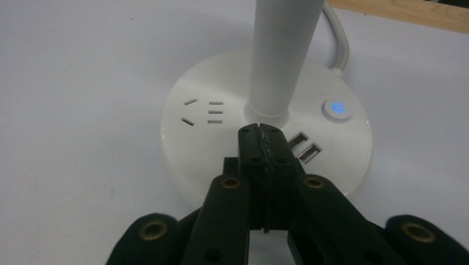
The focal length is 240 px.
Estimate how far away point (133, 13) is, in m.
0.234
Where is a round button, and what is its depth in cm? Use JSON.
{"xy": [336, 109], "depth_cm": 13.4}
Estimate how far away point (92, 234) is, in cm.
12.5
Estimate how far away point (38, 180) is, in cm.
13.9
